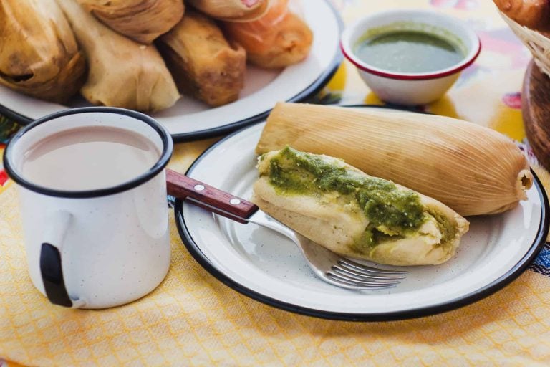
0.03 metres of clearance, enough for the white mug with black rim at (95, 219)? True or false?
false
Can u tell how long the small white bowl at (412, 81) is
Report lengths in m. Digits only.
0.092
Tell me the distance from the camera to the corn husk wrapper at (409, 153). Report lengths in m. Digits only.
0.606
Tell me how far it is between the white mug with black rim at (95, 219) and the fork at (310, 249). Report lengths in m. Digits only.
0.128
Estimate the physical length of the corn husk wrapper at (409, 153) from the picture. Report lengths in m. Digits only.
0.155
